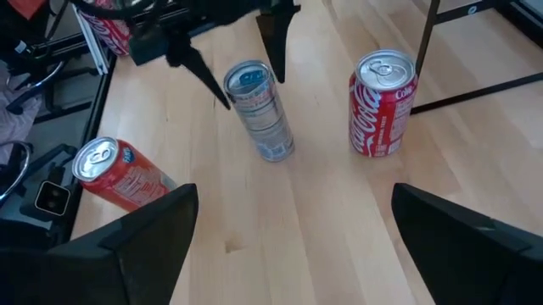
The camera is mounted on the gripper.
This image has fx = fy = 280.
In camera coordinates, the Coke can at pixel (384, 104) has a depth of 261 millimeters.
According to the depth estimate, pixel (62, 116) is 1953 millimeters from the camera.
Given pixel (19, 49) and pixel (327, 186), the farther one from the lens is pixel (19, 49).
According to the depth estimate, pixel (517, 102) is 347 millimeters from the camera.
